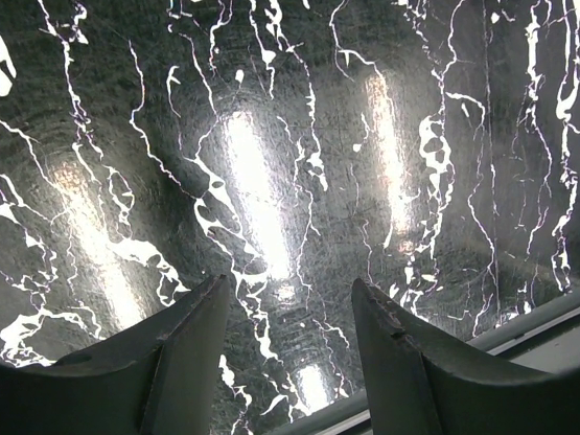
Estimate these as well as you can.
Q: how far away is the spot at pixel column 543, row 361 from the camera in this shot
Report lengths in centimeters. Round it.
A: 40cm.
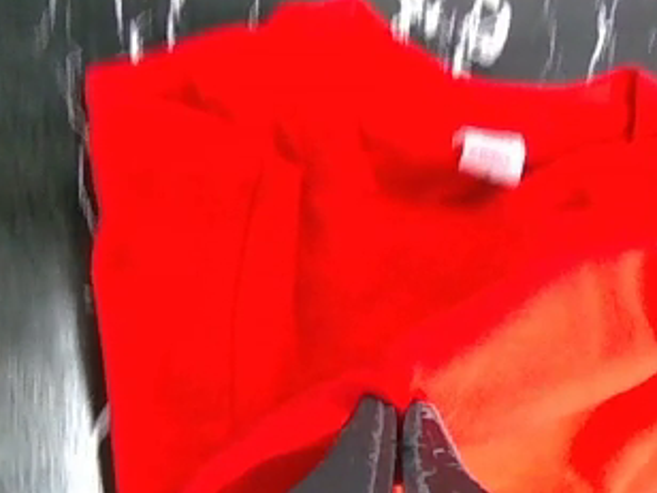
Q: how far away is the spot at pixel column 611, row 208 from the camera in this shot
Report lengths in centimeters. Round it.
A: 35cm.
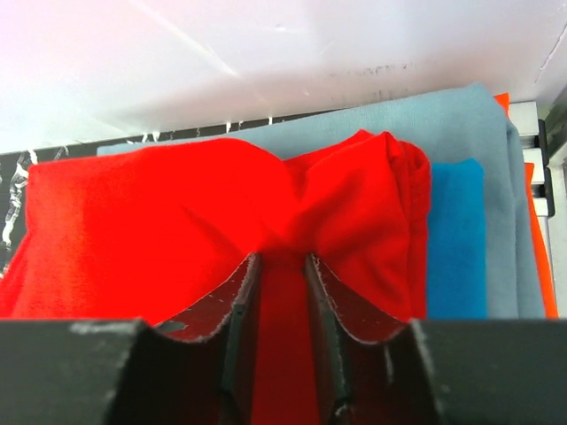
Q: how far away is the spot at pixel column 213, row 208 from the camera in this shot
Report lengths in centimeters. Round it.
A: 16cm.
